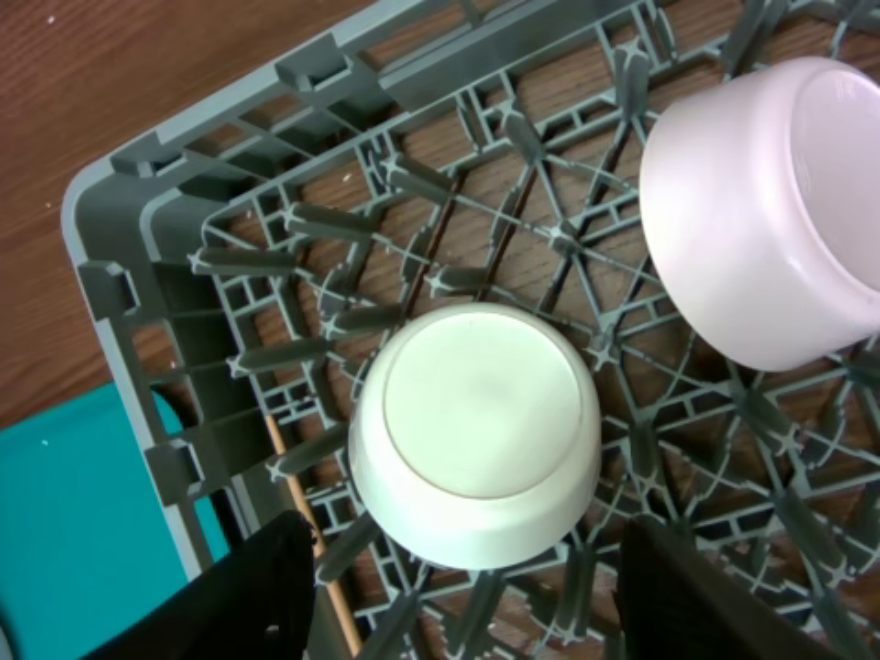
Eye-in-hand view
If the white cup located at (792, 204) were moved to the opposite side of the gripper, would it then be to the right of the gripper from the camera's view? -> no
Viewed in portrait after an anticlockwise quarter-turn, does the white cup lie toward the bottom or top? -> top
